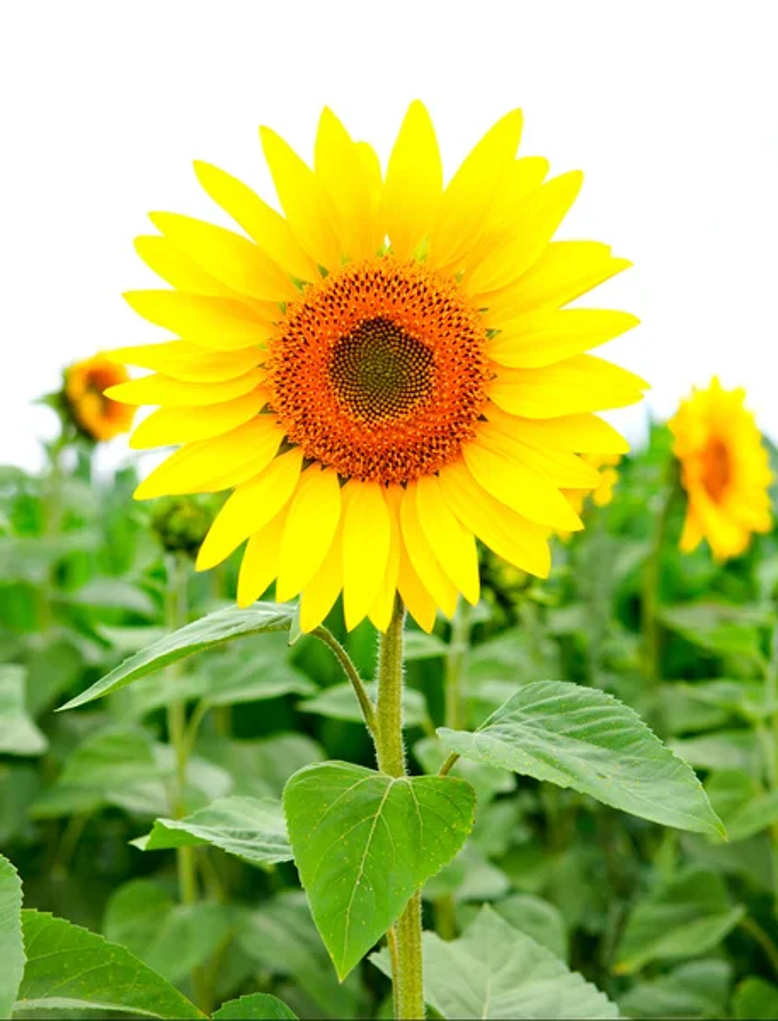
> Check whether the width of the sunflower at (377, 368) is under 8 centimeters. Reply YES or NO.
NO
> the orange disc florets at (380, 371), width
Roughly is fine. Reply in plain English.
Probably around 9 centimeters.
> So how far is the orange disc florets at (380, 371) from the large green leaf at (588, 752)? Roughly is fine. Reply in plain English.
19 centimeters or so.
